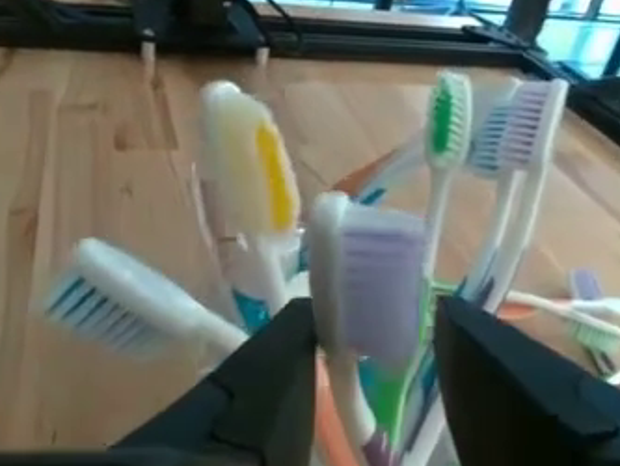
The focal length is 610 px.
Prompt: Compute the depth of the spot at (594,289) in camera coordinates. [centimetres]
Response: ~35 centimetres

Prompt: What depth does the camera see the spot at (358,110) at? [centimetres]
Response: ~53 centimetres

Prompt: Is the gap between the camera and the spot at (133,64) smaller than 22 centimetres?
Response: no

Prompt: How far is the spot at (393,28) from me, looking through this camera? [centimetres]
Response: ~68 centimetres

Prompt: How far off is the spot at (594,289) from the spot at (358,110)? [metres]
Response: ~0.26 metres

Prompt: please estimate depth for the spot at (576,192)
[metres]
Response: ~0.47 metres

